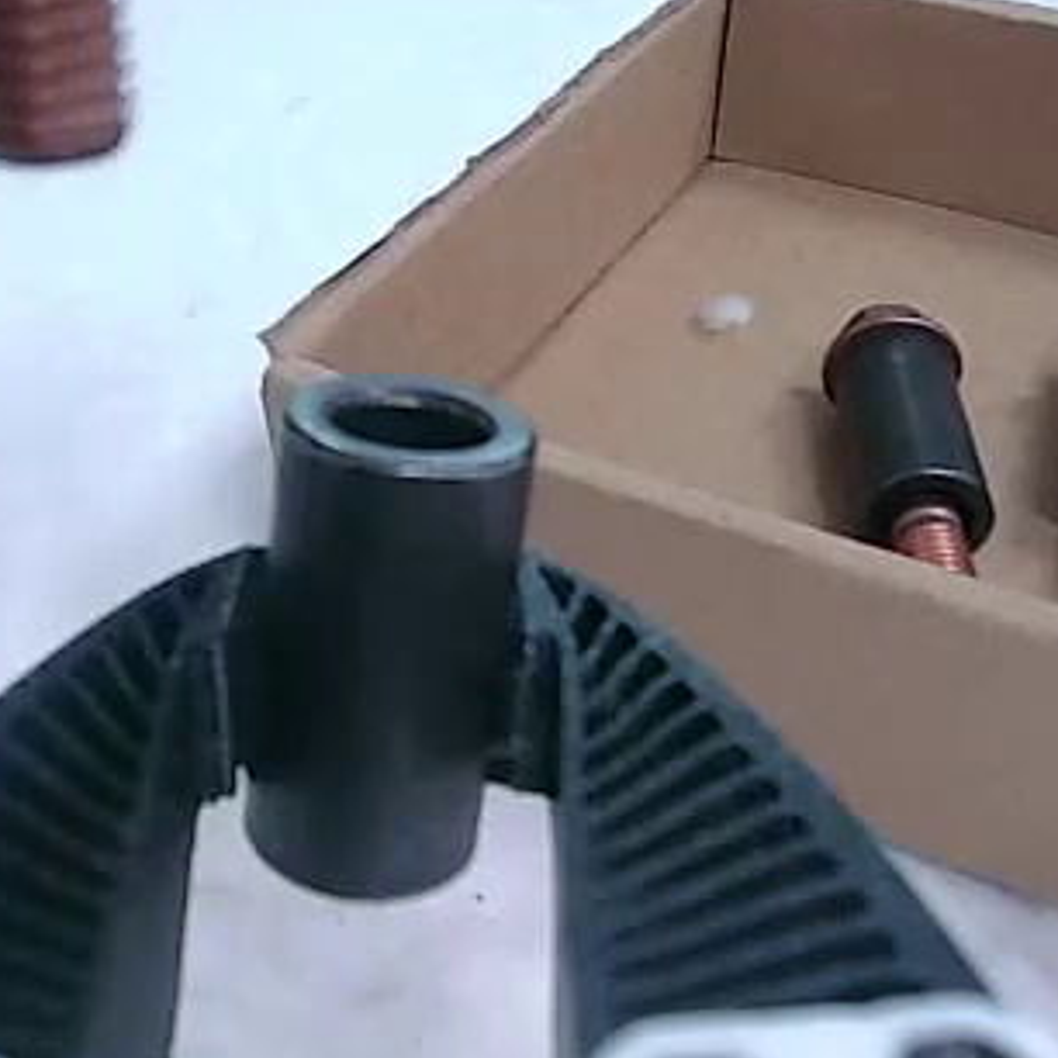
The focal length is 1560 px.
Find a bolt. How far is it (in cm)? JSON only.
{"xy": [890, 364], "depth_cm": 22.9}
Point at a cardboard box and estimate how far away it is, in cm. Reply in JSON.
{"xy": [821, 146], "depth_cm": 30.0}
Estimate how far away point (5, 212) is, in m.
0.34
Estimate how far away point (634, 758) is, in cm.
10.2
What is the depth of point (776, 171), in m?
0.31
